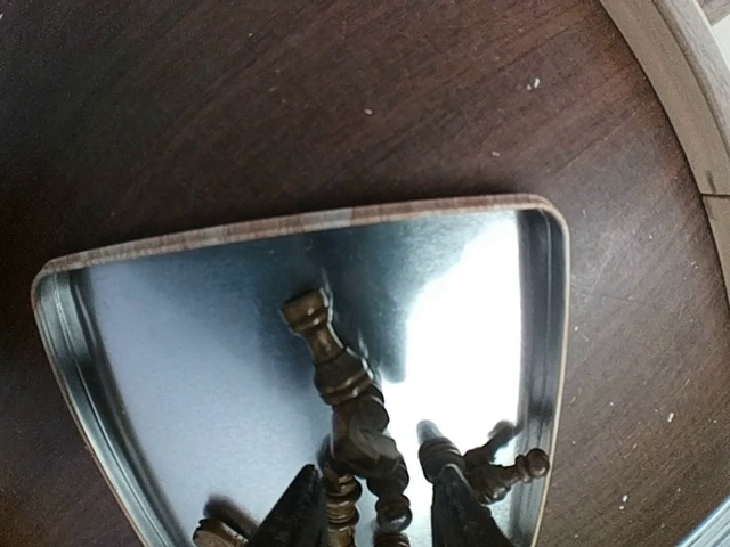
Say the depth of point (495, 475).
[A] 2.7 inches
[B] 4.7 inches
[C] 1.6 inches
B
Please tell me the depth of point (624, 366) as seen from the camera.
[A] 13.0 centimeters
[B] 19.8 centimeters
A
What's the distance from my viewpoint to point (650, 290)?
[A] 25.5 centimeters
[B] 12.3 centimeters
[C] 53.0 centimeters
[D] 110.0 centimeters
B
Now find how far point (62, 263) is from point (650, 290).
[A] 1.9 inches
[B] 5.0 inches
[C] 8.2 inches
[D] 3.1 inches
C
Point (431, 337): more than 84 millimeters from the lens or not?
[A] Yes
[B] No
A
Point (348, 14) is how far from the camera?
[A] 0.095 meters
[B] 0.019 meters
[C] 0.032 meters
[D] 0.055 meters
A
